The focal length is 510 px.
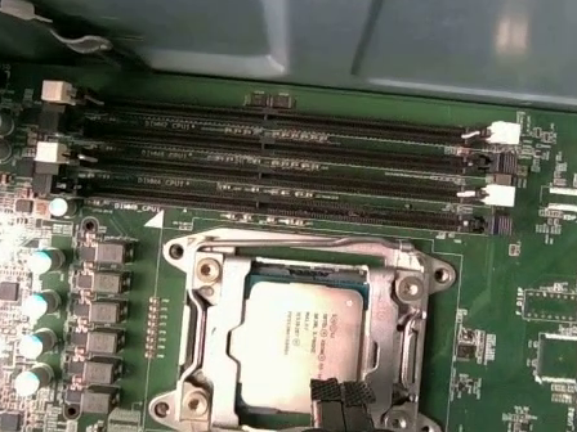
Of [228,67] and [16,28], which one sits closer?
[16,28]

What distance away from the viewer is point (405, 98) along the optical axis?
0.18 m

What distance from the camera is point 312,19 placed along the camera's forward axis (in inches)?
4.94

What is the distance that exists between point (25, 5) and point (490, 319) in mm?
177

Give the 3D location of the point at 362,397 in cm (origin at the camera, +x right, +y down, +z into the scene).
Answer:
(2.3, 5.6, 15.8)

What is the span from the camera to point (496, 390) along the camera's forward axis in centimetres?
17.9

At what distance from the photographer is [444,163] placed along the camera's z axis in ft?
0.58

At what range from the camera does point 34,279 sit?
18.4cm

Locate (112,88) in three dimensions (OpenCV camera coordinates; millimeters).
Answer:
(-63, -46, 184)

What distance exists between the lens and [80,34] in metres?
0.16

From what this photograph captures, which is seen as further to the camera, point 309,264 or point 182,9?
point 309,264

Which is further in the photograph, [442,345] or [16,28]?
[442,345]

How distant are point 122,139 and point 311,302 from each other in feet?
0.29

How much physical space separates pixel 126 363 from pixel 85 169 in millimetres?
70

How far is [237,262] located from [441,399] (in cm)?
8.7

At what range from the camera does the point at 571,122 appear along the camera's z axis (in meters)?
0.18

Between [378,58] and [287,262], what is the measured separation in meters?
0.07

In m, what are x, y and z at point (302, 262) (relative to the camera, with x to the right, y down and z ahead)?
(0.005, 0.016, 0.174)

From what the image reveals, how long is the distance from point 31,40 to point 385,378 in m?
0.16

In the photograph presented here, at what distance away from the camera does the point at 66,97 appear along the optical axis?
168mm

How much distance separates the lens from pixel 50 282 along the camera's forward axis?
0.604ft
